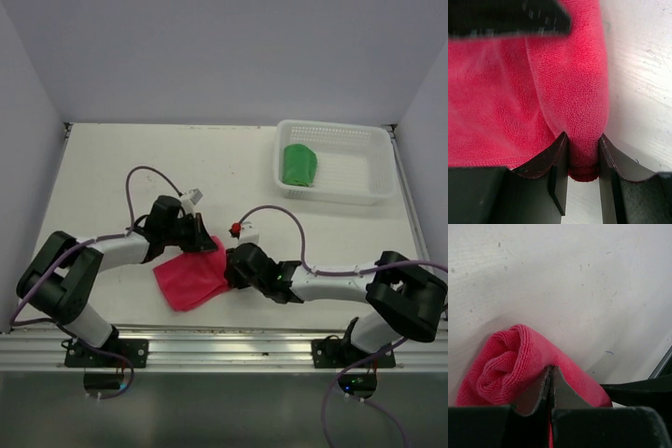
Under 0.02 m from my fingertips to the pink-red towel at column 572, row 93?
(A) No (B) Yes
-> (A) No
